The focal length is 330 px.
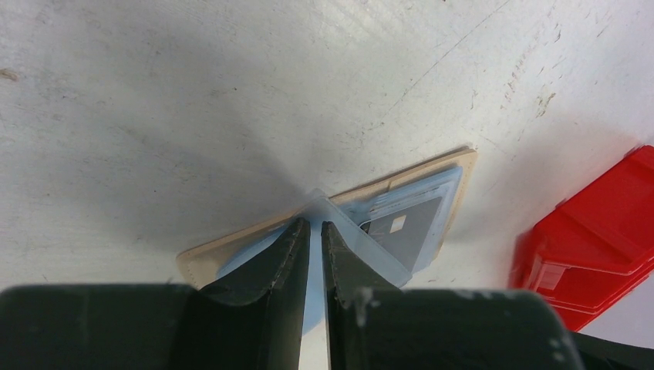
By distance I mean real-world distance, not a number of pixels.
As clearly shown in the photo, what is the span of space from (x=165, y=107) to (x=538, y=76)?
0.182 metres

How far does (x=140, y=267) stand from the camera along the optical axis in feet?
0.421

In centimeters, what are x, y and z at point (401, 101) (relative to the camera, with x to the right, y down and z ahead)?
(3.2, -3.7, 13.9)

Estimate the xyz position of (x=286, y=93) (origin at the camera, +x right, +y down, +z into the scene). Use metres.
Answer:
(-0.013, -0.032, 0.112)

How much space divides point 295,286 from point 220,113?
0.202ft

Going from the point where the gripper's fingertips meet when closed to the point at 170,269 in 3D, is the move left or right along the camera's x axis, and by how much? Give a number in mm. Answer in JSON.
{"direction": "left", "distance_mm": 58}

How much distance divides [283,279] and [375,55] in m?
0.084

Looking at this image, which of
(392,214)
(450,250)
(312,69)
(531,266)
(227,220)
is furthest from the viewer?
(531,266)

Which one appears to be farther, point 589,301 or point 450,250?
point 589,301

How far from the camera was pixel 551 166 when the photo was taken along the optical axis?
261 millimetres

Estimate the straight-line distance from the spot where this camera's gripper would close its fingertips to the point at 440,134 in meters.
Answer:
0.078

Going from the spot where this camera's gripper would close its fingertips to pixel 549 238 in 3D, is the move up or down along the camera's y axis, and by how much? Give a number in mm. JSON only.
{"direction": "down", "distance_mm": 31}

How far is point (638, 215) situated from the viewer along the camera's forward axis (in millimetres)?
305

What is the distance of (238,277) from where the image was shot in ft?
0.271

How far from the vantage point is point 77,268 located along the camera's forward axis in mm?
115

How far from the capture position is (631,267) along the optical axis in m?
0.279

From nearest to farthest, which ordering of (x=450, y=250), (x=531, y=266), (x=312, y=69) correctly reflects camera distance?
(x=312, y=69), (x=450, y=250), (x=531, y=266)

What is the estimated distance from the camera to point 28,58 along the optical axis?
0.075 m

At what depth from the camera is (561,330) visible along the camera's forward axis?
0.030 metres

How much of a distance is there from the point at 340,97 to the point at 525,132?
0.482 ft

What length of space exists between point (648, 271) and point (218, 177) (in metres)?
0.479

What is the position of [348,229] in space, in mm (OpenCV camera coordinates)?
(12, 20, 164)

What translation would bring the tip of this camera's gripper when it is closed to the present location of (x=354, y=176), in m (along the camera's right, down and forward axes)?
(0.019, -0.023, 0.006)

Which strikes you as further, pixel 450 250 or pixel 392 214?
pixel 450 250

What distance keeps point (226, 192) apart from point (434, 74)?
0.318ft

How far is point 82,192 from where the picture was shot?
100 millimetres

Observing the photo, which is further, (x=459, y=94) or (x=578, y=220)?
(x=578, y=220)
